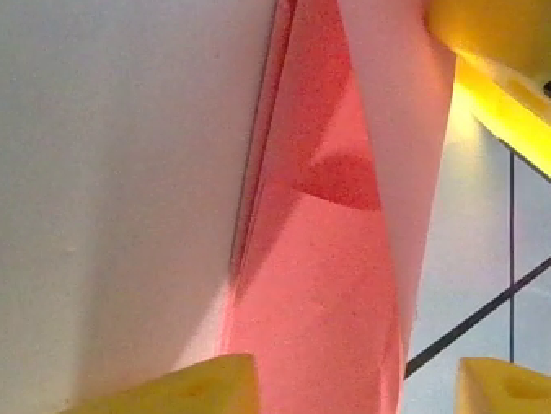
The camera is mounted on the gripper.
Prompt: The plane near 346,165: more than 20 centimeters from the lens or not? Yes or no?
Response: no

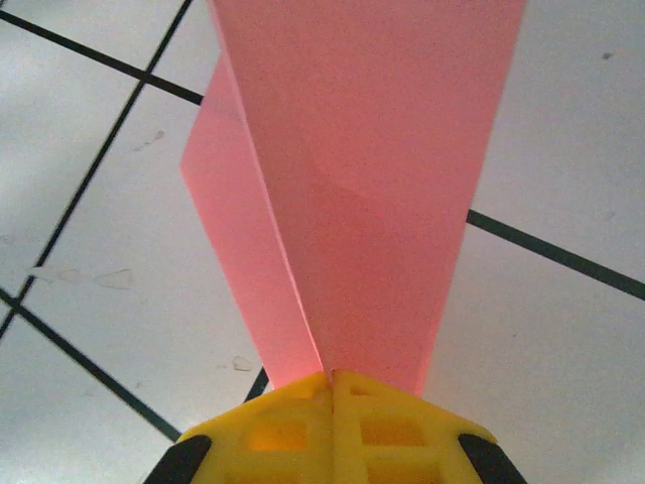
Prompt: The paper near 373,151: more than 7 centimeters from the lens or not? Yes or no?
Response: yes

